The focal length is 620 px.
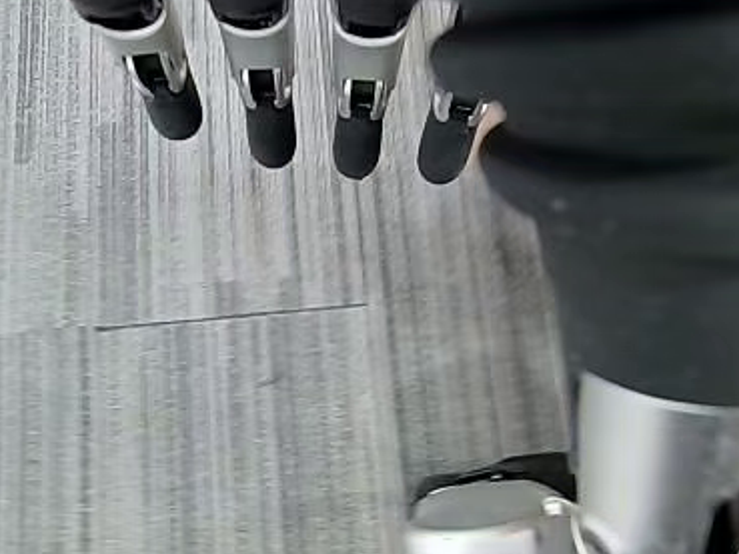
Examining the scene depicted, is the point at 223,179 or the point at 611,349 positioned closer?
the point at 611,349

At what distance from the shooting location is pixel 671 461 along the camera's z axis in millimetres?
75

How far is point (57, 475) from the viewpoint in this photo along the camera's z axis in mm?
625

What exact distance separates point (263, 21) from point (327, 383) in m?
0.53

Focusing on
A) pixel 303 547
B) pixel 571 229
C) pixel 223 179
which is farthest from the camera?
pixel 223 179

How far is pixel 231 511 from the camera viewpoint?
0.61 metres

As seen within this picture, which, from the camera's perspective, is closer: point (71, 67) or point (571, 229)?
point (571, 229)

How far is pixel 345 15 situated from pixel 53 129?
725 mm

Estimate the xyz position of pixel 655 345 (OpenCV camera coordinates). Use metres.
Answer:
(0.030, 0.007, 0.070)

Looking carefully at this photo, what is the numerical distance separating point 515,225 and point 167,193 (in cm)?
38.7

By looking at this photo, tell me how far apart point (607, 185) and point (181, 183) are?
0.70 metres

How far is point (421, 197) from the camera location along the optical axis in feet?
2.27

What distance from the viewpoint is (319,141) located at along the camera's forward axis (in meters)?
0.72

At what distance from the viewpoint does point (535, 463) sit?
0.61 metres

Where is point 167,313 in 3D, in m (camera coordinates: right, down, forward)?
(-0.223, 0.039, 0.670)

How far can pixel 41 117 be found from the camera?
0.74 m

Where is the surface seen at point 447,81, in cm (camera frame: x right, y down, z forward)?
(0.9, -2.3, 7.5)

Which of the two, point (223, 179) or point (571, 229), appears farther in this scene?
point (223, 179)

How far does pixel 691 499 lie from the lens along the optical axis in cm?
7.7

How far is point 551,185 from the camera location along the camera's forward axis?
0.07 meters

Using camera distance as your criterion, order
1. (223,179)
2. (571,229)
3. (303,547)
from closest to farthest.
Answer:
(571,229)
(303,547)
(223,179)

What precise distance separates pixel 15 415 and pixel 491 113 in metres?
0.66

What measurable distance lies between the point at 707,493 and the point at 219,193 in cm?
67.4
